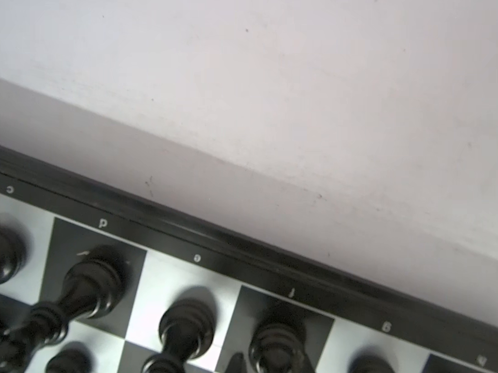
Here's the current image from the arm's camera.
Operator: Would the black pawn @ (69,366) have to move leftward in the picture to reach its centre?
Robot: no
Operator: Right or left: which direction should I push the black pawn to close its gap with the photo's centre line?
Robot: right
